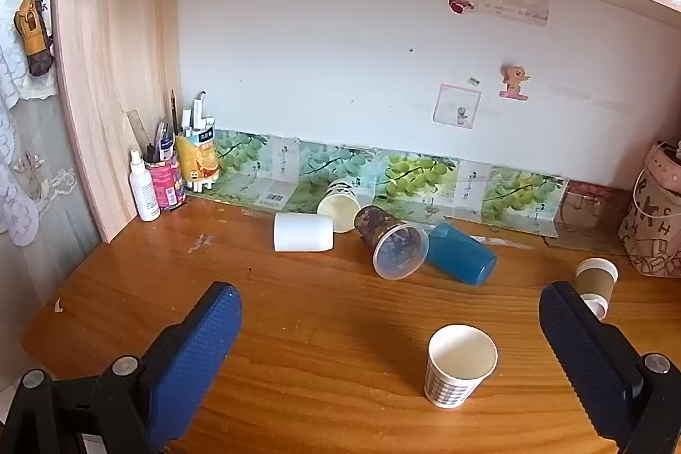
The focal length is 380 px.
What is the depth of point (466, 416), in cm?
36.0
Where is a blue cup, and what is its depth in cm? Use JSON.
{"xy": [461, 261], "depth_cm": 54.1}
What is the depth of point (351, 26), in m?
0.60
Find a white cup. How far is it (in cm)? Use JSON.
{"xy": [303, 233], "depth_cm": 56.0}
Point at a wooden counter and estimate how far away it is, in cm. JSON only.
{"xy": [325, 407], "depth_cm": 35.8}
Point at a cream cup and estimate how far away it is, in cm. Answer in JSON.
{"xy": [338, 202], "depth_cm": 61.8}
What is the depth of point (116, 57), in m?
0.48
